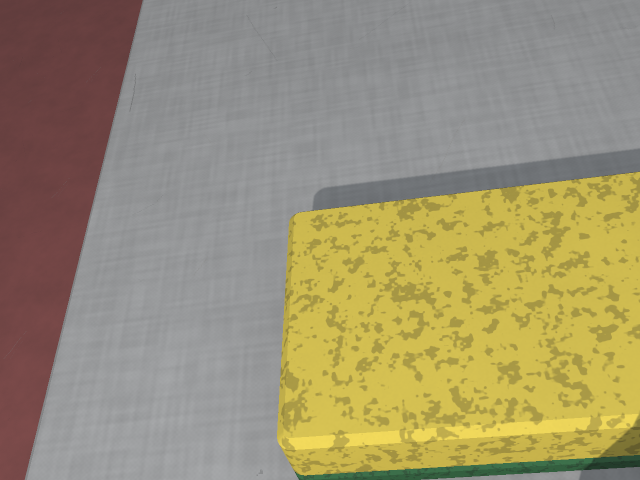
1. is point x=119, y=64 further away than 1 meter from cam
Yes.
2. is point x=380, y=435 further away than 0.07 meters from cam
Yes.
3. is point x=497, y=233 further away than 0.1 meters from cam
Yes.
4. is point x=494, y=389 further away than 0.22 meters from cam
No.
